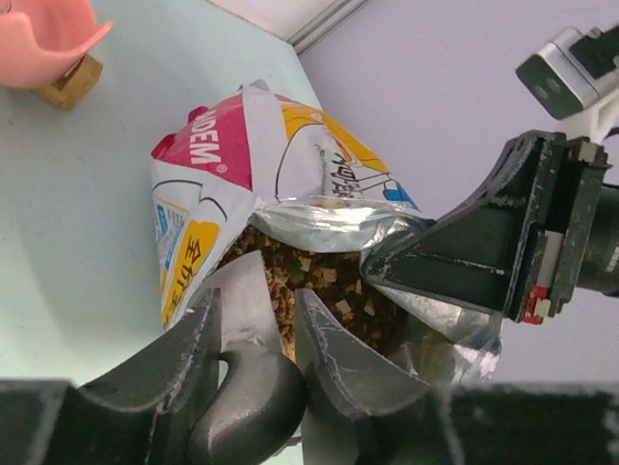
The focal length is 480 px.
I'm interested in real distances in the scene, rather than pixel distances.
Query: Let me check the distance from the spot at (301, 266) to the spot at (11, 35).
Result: 24.0 centimetres
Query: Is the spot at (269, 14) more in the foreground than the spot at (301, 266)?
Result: No
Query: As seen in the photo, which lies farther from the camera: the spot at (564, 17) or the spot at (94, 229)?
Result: The spot at (564, 17)
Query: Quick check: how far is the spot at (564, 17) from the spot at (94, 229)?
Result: 71.1 centimetres
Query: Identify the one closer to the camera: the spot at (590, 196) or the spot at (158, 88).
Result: The spot at (590, 196)
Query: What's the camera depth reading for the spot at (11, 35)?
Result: 27.3 centimetres
